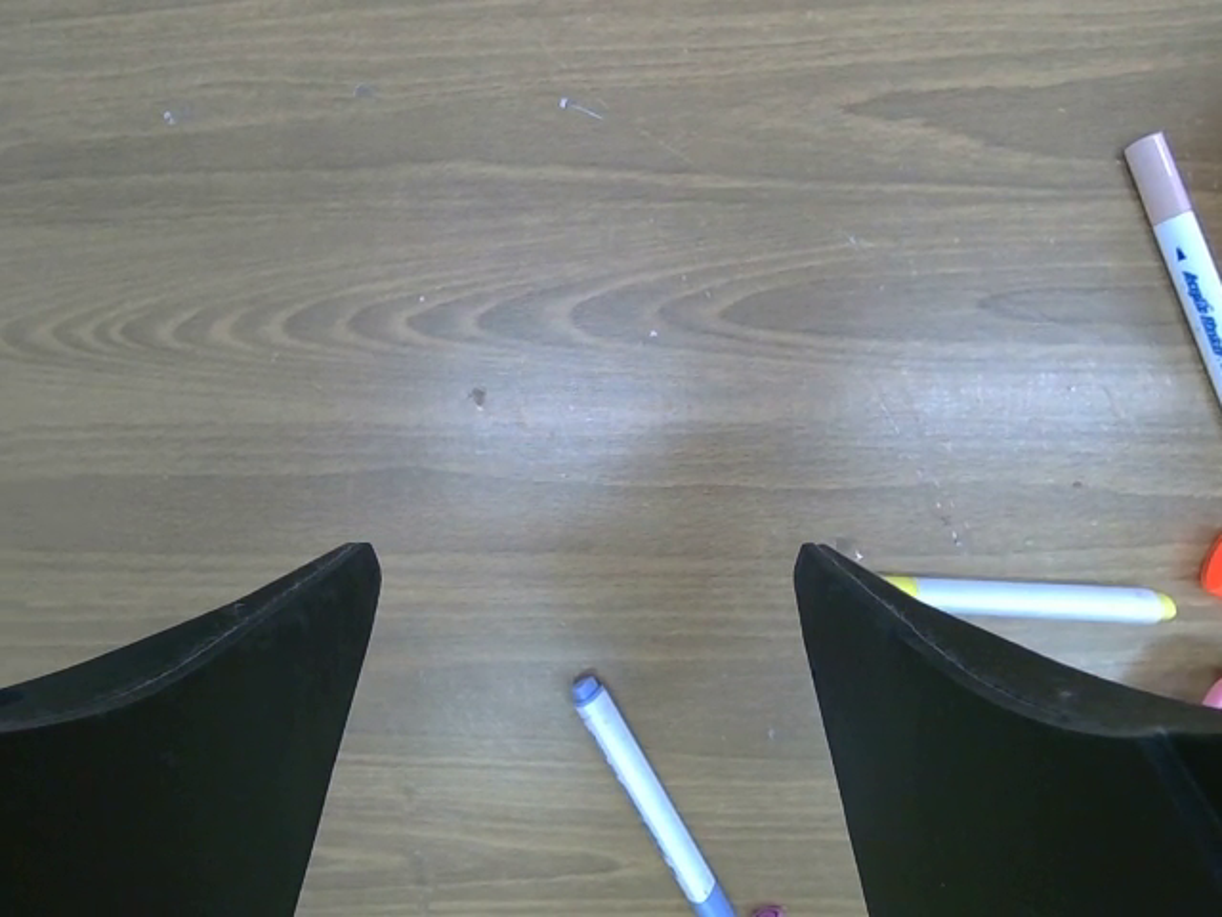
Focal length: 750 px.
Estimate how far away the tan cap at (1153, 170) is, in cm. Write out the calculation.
Physical size ≈ 2.9 cm
Opposite edges: (1141, 140), (1172, 216)
Size in pixels = √((1172 - 1141)² + (216 - 140)²) = 82 px
Depth = focal length · physical size / size in pixels = 750 · 2.9 / 82 = 26.5 cm
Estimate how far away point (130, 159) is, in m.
0.294
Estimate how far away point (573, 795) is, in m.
0.290
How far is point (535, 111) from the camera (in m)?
0.284
